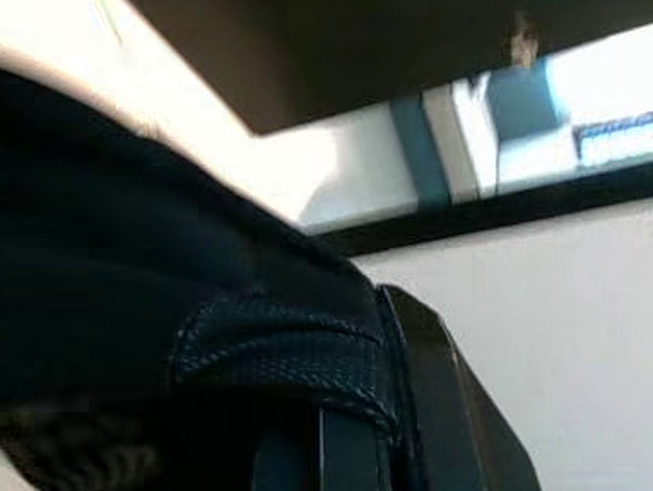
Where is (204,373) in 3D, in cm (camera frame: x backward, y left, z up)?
(-7.3, 1.3, -1.4)

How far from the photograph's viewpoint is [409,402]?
0.078m

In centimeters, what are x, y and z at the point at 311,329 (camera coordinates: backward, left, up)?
(-7.9, 0.2, -0.9)

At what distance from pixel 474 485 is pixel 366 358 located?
0.018m

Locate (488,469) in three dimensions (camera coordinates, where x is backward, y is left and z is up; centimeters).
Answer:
(-7.5, -1.7, -2.4)

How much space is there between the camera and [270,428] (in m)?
0.074

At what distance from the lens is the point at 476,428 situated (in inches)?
3.07

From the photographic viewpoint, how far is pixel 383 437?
0.074m

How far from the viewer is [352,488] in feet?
0.228

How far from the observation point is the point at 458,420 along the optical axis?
78 mm

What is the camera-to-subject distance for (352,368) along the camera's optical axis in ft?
0.256

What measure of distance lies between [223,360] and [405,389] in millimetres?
21

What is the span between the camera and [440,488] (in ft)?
0.232

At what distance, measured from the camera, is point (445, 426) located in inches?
2.99
